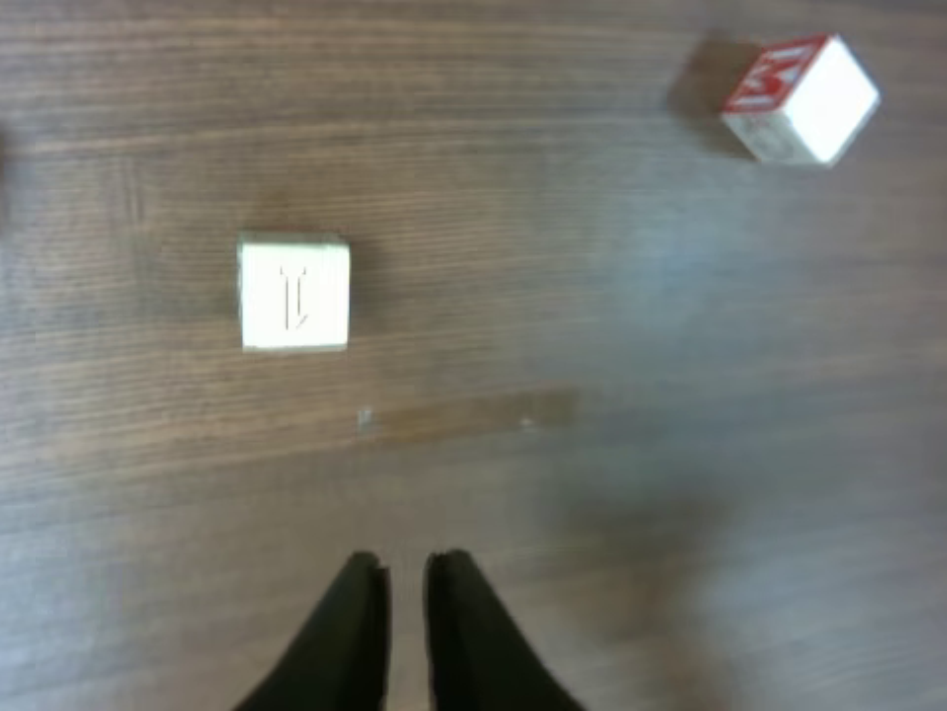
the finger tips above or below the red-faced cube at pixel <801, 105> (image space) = below
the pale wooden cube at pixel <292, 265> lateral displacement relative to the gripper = 3 cm left
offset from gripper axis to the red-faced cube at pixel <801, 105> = 13 cm right, 5 cm up
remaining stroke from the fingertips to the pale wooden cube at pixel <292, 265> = 10 cm
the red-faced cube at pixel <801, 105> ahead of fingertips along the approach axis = 16 cm
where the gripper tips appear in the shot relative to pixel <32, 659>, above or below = above
